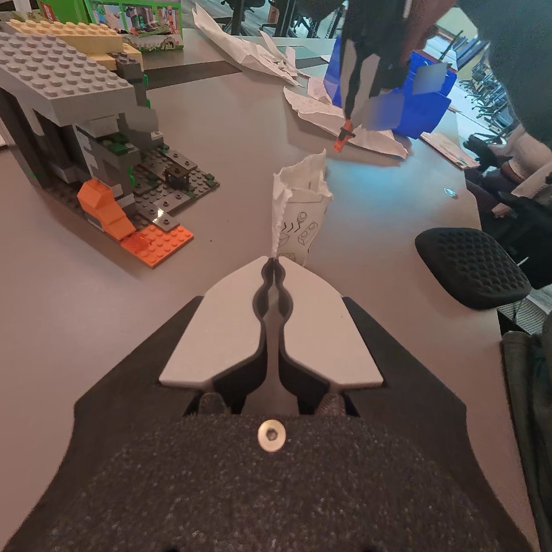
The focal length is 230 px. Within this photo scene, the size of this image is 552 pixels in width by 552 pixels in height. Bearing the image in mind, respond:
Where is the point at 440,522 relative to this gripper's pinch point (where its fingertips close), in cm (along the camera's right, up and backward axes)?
(2.9, -5.1, 10.5)

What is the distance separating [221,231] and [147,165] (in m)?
0.10

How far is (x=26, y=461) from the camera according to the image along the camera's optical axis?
0.11 metres

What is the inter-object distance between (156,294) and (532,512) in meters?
0.33

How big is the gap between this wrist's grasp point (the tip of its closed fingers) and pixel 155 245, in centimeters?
11.3

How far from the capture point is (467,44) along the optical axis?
10.444ft

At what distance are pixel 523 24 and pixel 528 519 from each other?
1.458 feet

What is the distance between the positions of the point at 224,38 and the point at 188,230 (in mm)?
513

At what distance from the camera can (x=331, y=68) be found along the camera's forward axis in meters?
0.63

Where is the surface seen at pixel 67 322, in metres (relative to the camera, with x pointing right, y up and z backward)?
(-0.132, -0.030, -0.147)

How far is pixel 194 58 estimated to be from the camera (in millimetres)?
447

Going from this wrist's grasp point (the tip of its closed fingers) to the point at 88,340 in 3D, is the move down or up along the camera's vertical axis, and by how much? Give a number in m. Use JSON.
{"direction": "down", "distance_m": 0.050}

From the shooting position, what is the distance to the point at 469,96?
3613mm

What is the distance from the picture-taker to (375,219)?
332mm

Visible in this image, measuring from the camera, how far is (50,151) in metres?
0.18

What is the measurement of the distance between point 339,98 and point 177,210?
1.850 feet

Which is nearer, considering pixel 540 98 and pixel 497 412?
pixel 497 412

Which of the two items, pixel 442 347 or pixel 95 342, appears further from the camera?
pixel 442 347

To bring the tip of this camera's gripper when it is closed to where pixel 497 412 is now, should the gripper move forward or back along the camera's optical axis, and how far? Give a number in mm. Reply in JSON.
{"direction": "forward", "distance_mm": 69}

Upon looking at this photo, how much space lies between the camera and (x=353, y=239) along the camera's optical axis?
0.952 ft

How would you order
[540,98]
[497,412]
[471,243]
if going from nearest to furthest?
[497,412]
[540,98]
[471,243]

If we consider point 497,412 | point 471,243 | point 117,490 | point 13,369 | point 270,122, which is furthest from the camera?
point 270,122

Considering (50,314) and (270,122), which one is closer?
(50,314)

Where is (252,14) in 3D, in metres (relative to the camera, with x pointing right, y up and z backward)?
(-0.381, 4.311, -3.814)

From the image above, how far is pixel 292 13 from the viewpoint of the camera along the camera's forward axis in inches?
124.49

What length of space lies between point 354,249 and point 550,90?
253 millimetres

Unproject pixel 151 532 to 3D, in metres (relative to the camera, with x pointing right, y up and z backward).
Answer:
(-0.020, -0.041, -0.037)
